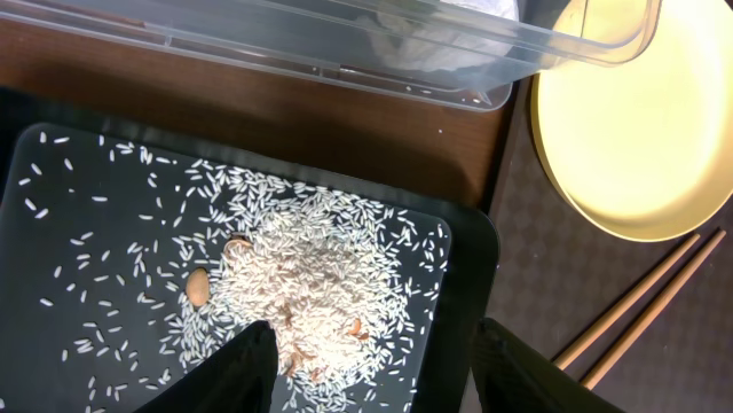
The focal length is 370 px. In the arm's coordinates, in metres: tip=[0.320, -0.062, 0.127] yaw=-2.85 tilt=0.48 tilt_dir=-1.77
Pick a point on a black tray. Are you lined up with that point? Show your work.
Black tray: at (24, 110)
Spot straight below the gripper: (314, 256)
Offset right in the picture ≈ -0.139 m
Offset up in the picture ≈ 0.075 m
Picture right, in the arm's axes = (cos(yaw), sin(yaw)) = (cos(-2.85), sin(-2.85)) = (-0.958, -0.287)
Picture up, in the arm's axes = (-sin(yaw), cos(yaw)) = (0.287, -0.958)
Move = offset right × picture right + offset up × picture up = -0.139 × (-0.958, -0.287) + 0.075 × (0.287, -0.958) = (0.155, -0.032) m
New position = tip + move = (0.320, -0.062) + (0.155, -0.032) = (0.475, -0.094) m
Length of the move = √(0.155² + (-0.032)²) = 0.158 m
Lined up (within 0.02 m)? 0.158 ≥ 0.02, so no
